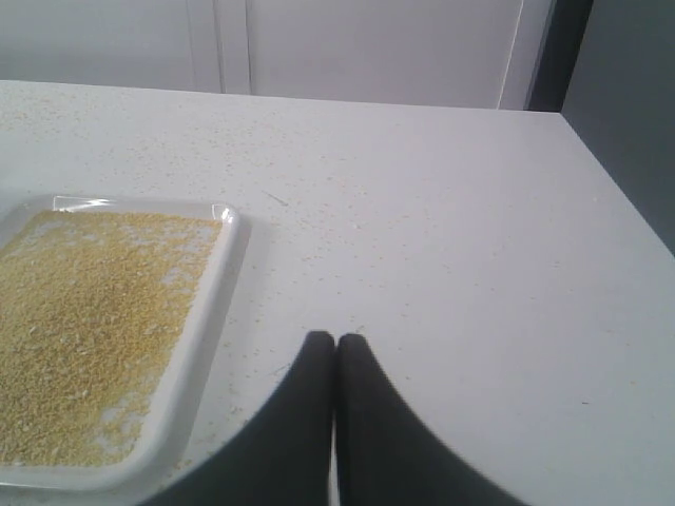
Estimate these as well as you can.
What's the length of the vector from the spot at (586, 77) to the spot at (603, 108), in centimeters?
7.3 centimeters
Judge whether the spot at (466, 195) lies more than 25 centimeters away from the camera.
yes
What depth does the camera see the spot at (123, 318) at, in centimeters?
34.9 centimeters
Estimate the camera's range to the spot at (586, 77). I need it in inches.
26.2 inches
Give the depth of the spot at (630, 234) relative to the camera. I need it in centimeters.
47.4 centimeters
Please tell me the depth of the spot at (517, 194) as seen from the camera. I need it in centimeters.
52.8 centimeters
